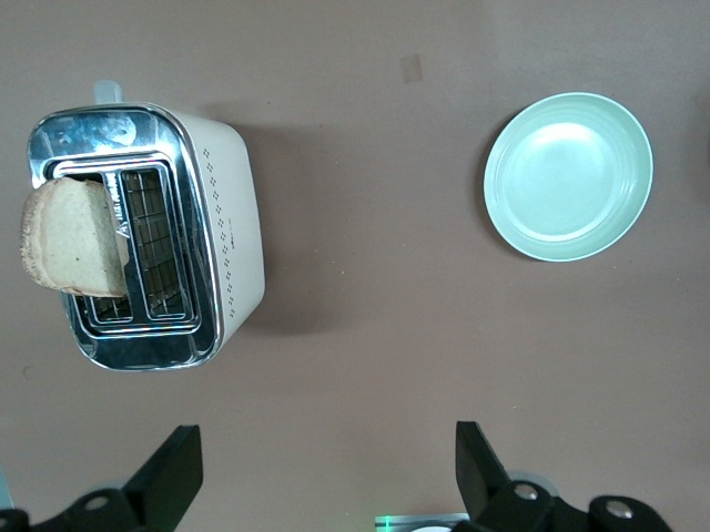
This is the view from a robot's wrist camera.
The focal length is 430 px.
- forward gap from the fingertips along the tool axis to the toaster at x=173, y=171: 21.9 cm
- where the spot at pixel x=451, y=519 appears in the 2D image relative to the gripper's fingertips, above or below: below
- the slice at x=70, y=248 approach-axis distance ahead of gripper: 20.5 cm
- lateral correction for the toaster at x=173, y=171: 15.1 cm left
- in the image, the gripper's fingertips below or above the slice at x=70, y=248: below
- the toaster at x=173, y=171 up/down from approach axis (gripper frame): 13.0 cm up
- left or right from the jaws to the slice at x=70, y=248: left
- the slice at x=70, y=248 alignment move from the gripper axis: 23.6 cm left and 6.3 cm up
